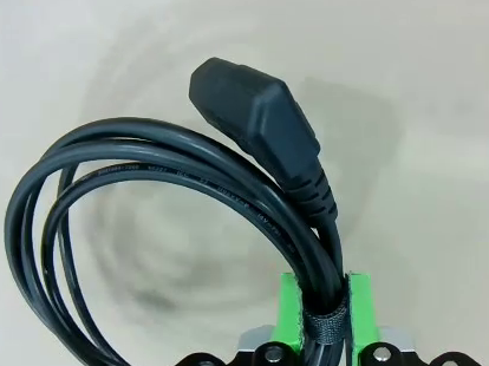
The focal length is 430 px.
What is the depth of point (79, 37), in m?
0.174
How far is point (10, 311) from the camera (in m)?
0.231
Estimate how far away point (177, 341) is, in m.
0.240
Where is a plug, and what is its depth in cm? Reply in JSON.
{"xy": [246, 103], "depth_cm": 9.8}
